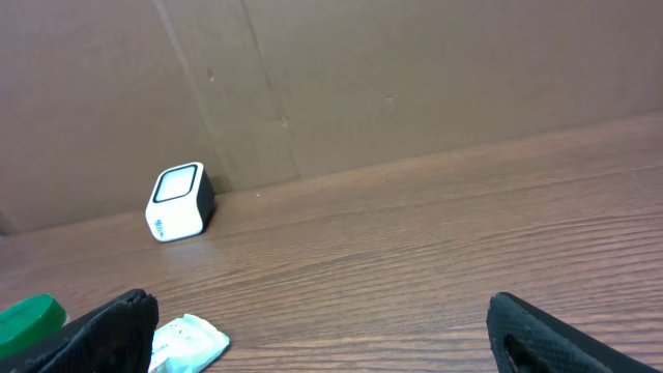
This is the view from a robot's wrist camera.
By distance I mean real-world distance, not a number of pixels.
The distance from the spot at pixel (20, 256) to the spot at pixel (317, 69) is 28 in.
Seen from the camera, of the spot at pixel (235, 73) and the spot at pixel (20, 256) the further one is the spot at pixel (20, 256).
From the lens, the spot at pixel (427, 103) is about 22 in away.
